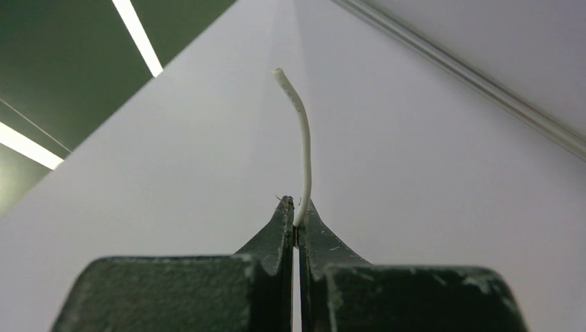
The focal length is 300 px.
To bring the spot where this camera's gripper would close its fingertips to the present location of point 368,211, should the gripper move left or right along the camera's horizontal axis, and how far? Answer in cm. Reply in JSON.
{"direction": "right", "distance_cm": 13.5}

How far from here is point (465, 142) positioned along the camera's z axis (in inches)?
25.35

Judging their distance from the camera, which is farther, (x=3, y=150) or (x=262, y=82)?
(x=3, y=150)

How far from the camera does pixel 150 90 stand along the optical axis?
1.949 feet

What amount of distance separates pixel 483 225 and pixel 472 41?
38.9 centimetres

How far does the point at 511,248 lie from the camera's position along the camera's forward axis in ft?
1.898

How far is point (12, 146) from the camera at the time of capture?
1.689 meters

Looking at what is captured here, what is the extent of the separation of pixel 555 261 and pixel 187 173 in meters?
0.731

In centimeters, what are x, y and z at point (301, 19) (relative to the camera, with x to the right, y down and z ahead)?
(0.9, -34.8, 70.5)

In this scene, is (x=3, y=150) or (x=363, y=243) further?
(x=3, y=150)

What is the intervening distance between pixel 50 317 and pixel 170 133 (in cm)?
58.7

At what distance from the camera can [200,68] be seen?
62.5 centimetres

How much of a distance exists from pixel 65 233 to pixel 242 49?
48.3 centimetres

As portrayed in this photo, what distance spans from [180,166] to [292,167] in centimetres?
21.0

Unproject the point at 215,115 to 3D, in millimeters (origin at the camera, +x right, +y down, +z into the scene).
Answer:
(-163, -101, 595)

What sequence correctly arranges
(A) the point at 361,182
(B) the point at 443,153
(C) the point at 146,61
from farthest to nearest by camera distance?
(C) the point at 146,61, (B) the point at 443,153, (A) the point at 361,182

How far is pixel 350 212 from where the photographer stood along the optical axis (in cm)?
56.2

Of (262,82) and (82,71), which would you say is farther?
(82,71)

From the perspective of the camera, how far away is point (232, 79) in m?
0.627

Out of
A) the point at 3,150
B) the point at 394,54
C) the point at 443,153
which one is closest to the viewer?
the point at 443,153

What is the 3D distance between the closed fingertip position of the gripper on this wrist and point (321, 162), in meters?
0.443

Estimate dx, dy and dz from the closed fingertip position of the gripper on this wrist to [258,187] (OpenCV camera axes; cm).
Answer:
(-7.4, 2.0, 40.9)

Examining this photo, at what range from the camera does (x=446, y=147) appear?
63.5cm

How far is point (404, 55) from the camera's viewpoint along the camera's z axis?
2.318 feet

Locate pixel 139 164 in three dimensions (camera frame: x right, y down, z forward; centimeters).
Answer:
(-29.0, -0.3, 54.3)

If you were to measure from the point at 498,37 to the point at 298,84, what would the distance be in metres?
0.415

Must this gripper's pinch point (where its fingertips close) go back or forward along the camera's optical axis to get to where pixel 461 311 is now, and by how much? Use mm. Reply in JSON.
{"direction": "back", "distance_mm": 117}
